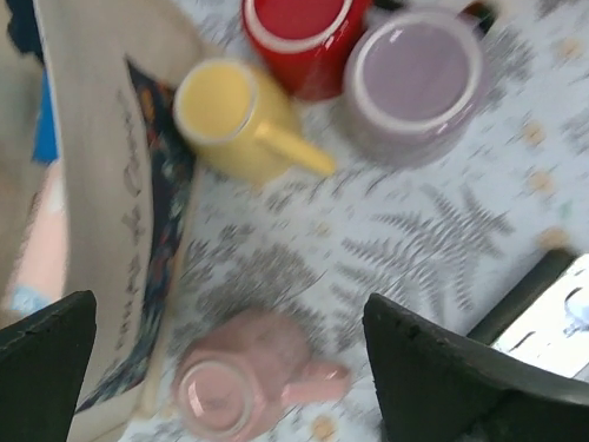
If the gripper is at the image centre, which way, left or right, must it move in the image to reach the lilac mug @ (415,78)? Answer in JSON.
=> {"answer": "right"}
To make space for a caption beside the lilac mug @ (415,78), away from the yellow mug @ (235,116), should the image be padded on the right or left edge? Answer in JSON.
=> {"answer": "right"}
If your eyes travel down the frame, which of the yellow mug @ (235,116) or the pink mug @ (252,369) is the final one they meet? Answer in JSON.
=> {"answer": "the pink mug"}
